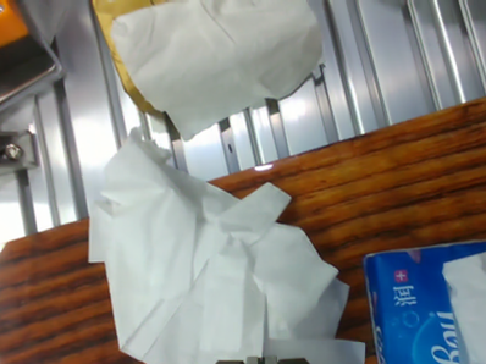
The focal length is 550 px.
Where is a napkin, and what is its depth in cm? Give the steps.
Position in the image: (227, 292)
Opposite edges: (91, 226), (336, 327)
Size in the image = √((336 - 91)² + (327 - 226)²) = 265 px
Physical size ≈ 19.4 cm
Distance from the camera = focal length × physical size / size in the image = 550 × 19.4 / 265 = 40.3 cm
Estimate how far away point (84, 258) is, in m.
0.412
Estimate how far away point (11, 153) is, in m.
0.415
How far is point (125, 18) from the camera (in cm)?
37.1
